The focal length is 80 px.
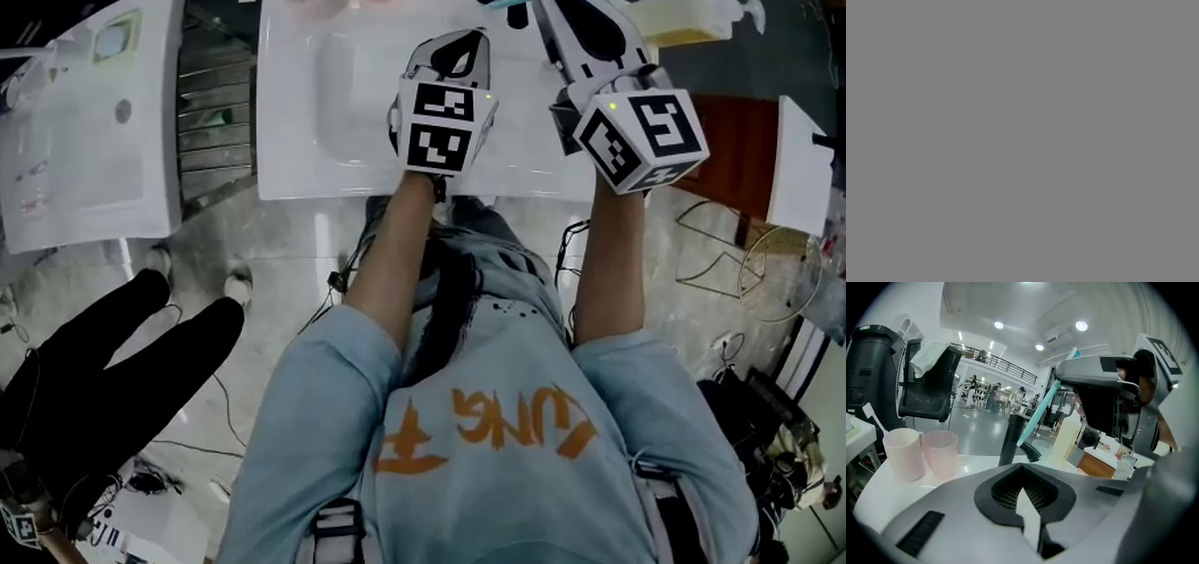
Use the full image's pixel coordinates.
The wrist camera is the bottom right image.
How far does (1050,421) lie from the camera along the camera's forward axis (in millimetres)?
5206

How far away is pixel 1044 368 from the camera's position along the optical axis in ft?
19.151

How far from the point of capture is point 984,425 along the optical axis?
206.3cm

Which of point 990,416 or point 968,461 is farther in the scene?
point 990,416

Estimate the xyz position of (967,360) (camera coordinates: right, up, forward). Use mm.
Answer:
(-3270, 3781, 3863)

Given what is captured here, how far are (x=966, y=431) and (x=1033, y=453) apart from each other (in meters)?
1.673

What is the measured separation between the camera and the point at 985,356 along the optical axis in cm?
440.4

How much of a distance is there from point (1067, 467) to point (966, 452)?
1114 millimetres

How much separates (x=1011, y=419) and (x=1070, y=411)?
4.814m

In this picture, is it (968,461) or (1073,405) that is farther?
(1073,405)

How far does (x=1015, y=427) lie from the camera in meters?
0.203

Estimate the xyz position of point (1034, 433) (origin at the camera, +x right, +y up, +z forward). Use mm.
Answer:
(461, -374, 2766)

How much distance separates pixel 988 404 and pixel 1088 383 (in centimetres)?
484.4

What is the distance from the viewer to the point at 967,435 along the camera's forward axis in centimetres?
132.0

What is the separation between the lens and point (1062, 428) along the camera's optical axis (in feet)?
1.150

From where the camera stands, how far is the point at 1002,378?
528.6 centimetres

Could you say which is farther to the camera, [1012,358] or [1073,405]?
[1012,358]
